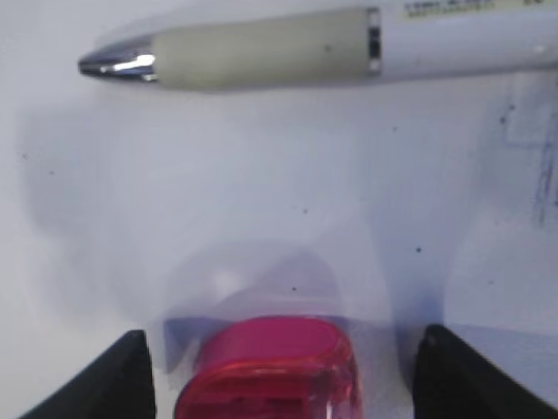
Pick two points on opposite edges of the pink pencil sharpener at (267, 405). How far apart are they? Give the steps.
Physical size ≈ 4.0 cm
Edge pixels: (175, 405), (361, 405)
Size in the image = 361 − 175 = 186 px
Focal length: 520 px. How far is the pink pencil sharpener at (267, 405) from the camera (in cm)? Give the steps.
Distance from the camera = focal length × physical size / size in the image = 520 × 4.0 / 186 = 11.2 cm
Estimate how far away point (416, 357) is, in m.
0.119
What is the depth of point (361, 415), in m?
0.116
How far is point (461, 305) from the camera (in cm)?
11.4
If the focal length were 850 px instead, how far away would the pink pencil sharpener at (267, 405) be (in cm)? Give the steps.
Distance from the camera = focal length × physical size / size in the image = 850 × 4.0 / 186 = 18.3 cm
